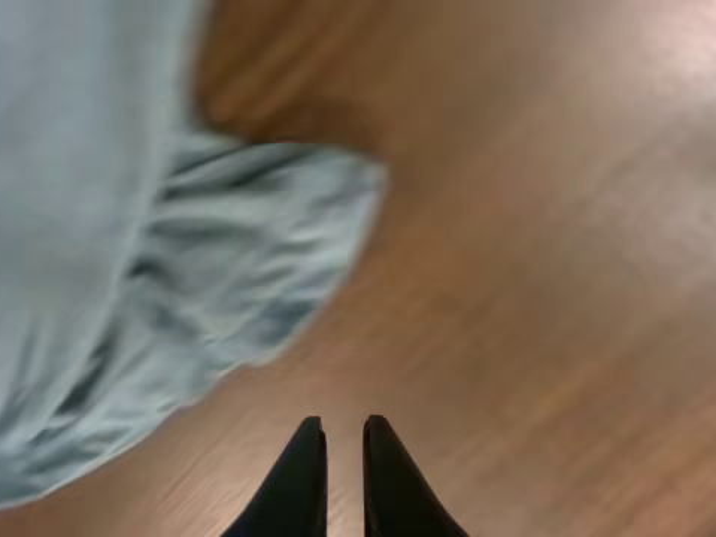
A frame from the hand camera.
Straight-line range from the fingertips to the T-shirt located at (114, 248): thirteen centimetres.
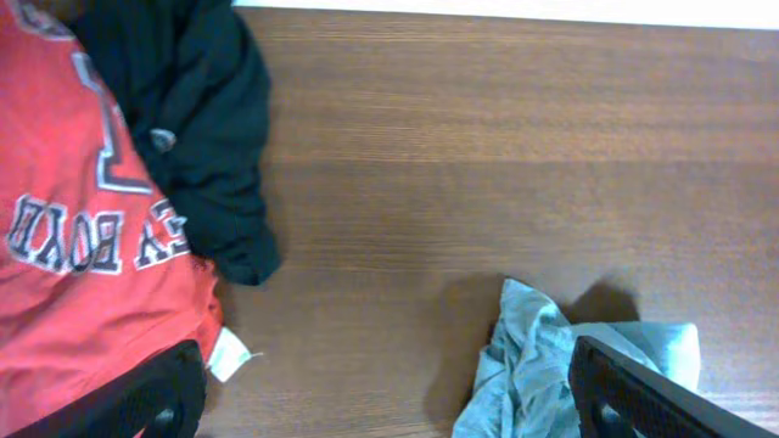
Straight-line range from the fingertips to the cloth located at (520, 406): twenty-eight centimetres.
